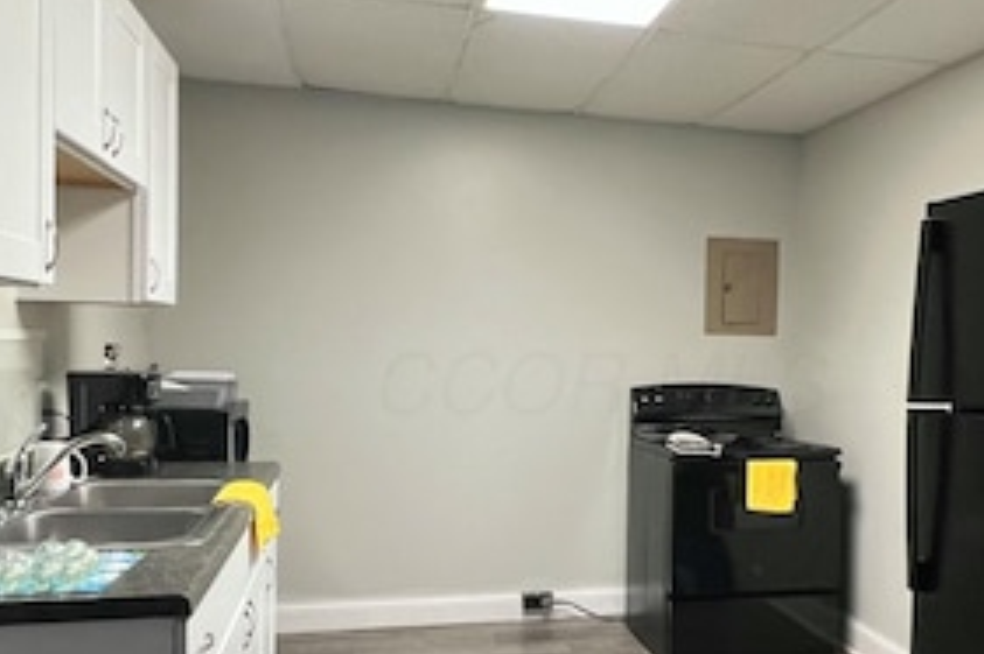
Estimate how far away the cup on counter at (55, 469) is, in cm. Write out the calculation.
Endpoints: (14, 469), (87, 469)
True span ~ 19.7 cm
Span in the image = 87 - 14 = 73 px
Focal length ~ 900 px
Distance = focal length * true span / span in the image = 900 * 19.7 / 73 = 242.9 cm
